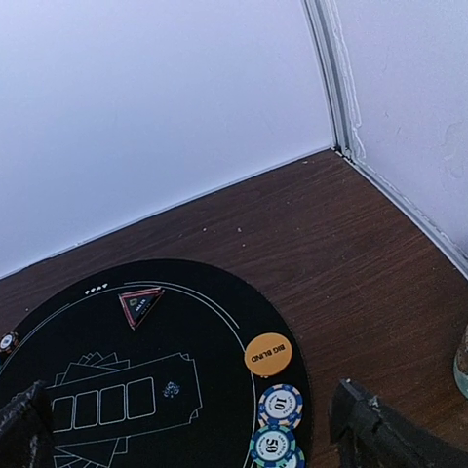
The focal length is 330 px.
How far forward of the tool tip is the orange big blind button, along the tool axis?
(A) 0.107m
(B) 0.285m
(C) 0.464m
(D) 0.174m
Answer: D
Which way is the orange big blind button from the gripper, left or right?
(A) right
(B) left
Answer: A
